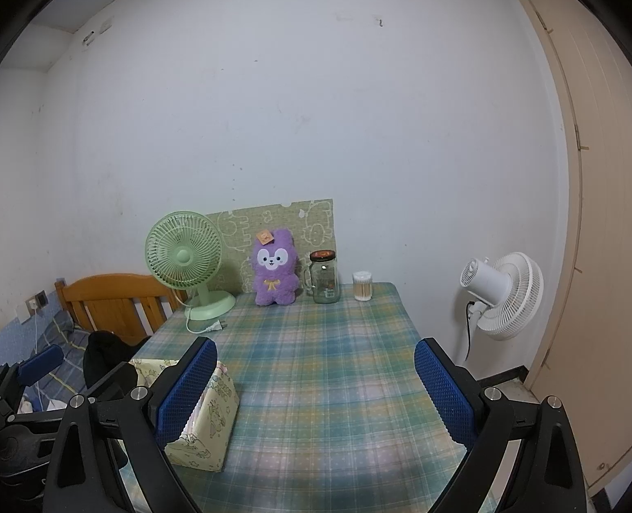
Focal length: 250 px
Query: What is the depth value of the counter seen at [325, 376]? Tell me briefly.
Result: Looks like 43cm.
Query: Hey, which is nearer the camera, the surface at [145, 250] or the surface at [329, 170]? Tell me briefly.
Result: It looks like the surface at [145, 250] is nearer.
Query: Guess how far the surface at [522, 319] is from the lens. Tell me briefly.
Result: That's 51cm.
